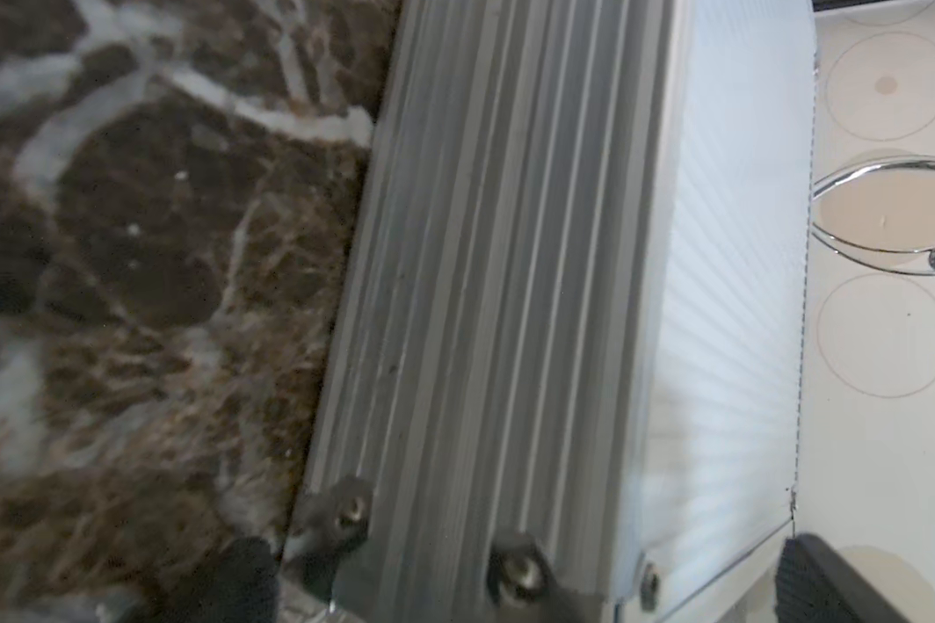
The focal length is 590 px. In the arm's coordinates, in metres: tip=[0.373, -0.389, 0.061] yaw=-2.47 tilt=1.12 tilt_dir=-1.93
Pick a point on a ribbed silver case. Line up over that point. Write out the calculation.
Ribbed silver case: pixel (560, 392)
Where the gripper would land: (521, 569)
Error right in the image ≈ -0.006 m (as if seen from straight overhead; perspective puts the point's pixel right of the landing spot)
Error up in the image ≈ 0.029 m
Image right, in the arm's axes = (cos(yaw), sin(yaw)) = (cos(-2.47), sin(-2.47)) = (-0.783, -0.622)
Image up, in the arm's axes = (-sin(yaw), cos(yaw)) = (0.622, -0.783)
Move = error right * image right + error up * image up = -0.006 * (-0.783, -0.622) + 0.029 * (0.622, -0.783) = (0.023, -0.019) m
New position = tip + move = (0.373, -0.389) + (0.023, -0.019) = (0.396, -0.408) m
Distance to move = sqrt(0.023^2 + (-0.019)^2) = 0.030 m
Lined up to begin with (within 0.02 m)? 0.030 >= 0.02, so no
